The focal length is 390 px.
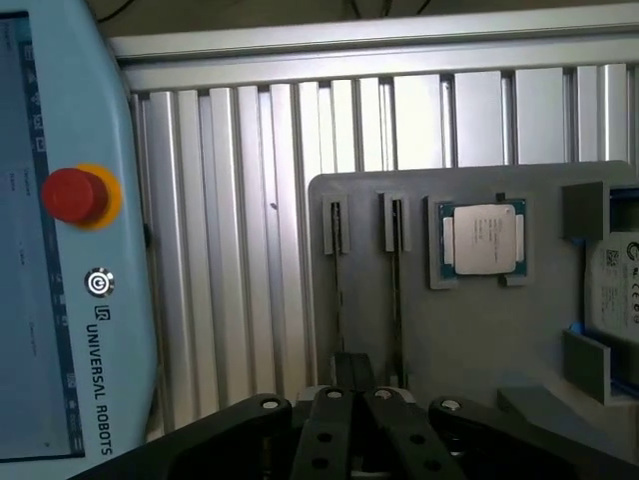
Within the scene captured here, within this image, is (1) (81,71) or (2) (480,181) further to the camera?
(2) (480,181)

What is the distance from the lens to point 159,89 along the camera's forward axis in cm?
26.0

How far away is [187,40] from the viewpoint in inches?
10.03

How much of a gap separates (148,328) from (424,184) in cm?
19.1

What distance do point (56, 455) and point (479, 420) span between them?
0.856 ft

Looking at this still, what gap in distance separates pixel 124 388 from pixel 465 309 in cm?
21.5

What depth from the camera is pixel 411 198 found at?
9.85 inches

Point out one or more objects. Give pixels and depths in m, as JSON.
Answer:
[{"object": "ram", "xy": [397, 300], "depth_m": 0.253}, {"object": "red button", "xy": [72, 194], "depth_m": 0.202}, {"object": "processor chip", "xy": [484, 241], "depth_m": 0.238}, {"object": "drive", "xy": [614, 281], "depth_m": 0.220}, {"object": "grey tray", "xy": [469, 339], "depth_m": 0.255}, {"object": "control tablet", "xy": [60, 321], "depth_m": 0.231}]

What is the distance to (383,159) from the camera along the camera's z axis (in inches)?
10.17

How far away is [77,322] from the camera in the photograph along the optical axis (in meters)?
0.227

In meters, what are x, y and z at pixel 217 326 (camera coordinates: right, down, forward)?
(-0.069, 0.056, 0.266)

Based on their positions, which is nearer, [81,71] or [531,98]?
[81,71]

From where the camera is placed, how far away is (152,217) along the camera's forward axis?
26.3cm

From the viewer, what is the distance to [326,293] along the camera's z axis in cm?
25.6

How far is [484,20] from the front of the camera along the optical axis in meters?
0.248

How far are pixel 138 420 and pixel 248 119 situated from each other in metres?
0.199

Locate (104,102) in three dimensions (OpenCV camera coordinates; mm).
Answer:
(-121, -80, 219)
